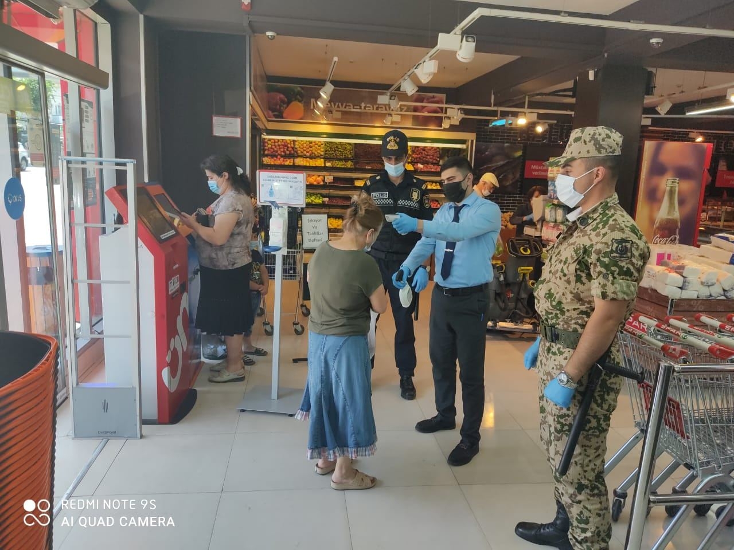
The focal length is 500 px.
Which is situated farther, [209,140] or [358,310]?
[209,140]

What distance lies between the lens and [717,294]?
151 inches

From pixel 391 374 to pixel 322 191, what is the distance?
5.89 metres

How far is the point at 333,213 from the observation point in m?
9.84

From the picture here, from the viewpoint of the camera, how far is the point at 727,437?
2.00 m

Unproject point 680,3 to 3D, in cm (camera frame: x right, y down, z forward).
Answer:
(280, -243, 446)

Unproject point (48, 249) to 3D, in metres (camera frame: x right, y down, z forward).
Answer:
(-2.26, -0.18, 3.54)

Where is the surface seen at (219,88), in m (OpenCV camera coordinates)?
(-1.52, -1.92, 5.13)

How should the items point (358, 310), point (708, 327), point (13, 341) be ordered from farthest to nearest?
point (708, 327), point (358, 310), point (13, 341)

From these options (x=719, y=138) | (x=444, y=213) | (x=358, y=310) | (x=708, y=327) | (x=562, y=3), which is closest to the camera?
(x=358, y=310)

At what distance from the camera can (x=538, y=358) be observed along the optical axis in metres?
2.17

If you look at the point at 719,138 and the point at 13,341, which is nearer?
the point at 13,341

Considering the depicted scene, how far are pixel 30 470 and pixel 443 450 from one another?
241 cm

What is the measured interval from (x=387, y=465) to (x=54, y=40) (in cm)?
375

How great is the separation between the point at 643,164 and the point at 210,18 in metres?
4.79

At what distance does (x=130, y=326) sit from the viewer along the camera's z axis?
3.22 m

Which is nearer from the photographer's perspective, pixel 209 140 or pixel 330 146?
pixel 209 140

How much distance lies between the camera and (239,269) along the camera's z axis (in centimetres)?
387

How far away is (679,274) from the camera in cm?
386

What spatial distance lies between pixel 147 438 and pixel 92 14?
339cm

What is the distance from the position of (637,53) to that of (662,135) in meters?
8.32

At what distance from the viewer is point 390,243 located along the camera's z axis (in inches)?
150

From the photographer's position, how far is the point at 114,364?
324cm
